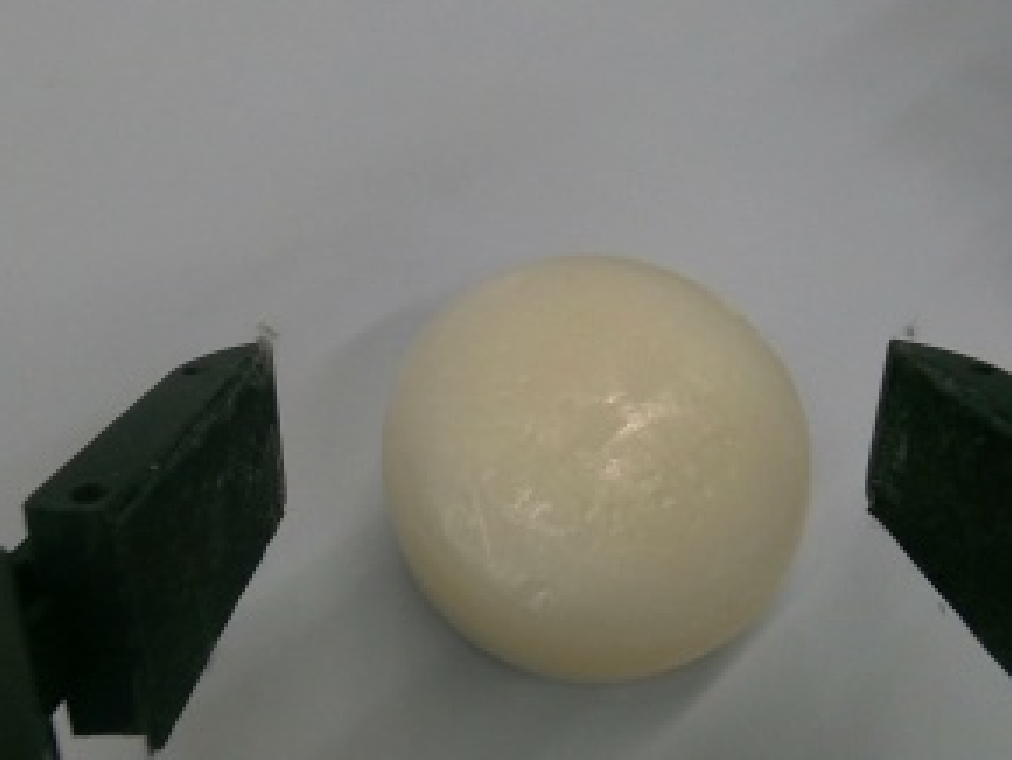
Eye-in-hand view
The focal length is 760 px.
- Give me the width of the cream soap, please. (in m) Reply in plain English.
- A gripper closing on the cream soap needs an opening of about 0.07 meters.
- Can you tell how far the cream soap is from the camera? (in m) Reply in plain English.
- The range from the camera to the cream soap is 0.11 meters.
